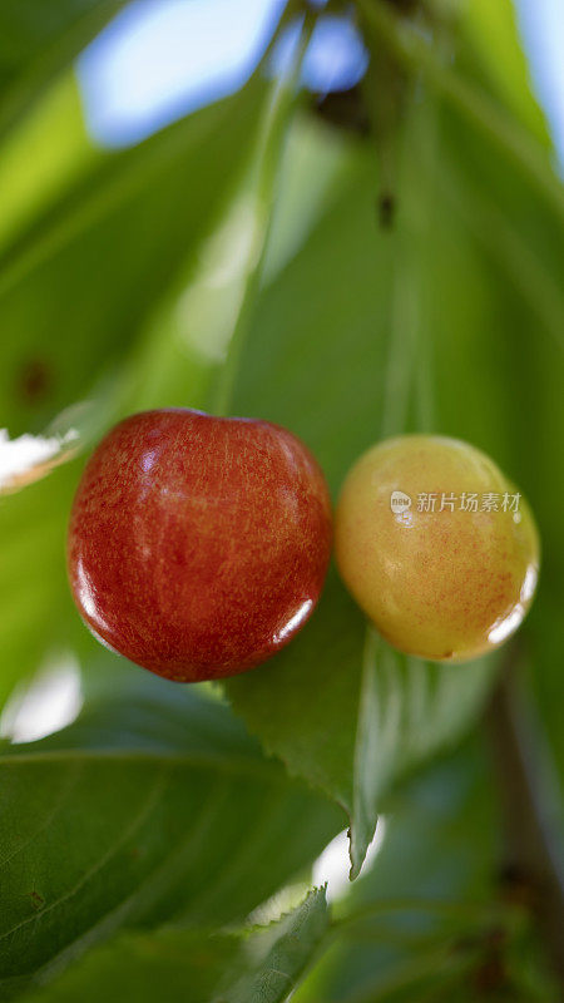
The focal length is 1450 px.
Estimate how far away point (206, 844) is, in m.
0.139
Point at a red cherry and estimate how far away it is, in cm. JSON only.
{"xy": [198, 540], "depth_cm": 11.3}
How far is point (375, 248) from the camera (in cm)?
16.6
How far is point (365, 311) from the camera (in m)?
0.162
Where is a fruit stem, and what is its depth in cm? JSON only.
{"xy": [261, 206], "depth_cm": 13.2}
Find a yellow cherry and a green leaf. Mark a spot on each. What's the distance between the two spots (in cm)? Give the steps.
Yellow cherry: at (435, 546), depth ≈ 11.6 cm
Green leaf: at (342, 418), depth ≈ 14.7 cm
Gap across the image ≈ 1.3 cm
Depth gap = 14.7 - 11.6 = 3.1 cm
Straight-line distance = sqrt(gap across the image^2 + depth gap^2) = sqrt(1.3^2 + 3.1^2) = 3.4 cm
